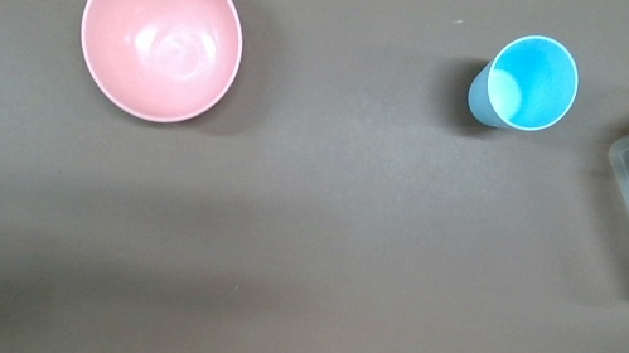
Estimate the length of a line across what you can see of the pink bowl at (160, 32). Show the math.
True size ≈ 13.2 cm
Edges: (82, 37), (241, 37)
Size in pixels = 241 - 82 = 159 px
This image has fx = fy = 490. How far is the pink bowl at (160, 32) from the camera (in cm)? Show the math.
Distance = focal length * true size / size in pixels = 490 * 13.2 / 159 = 40.7 cm
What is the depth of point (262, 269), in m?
0.496
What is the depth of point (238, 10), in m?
0.458
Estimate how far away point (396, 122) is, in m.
0.480
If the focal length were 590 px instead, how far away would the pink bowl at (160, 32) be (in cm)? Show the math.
Distance = focal length * true size / size in pixels = 590 * 13.2 / 159 = 49.0 cm
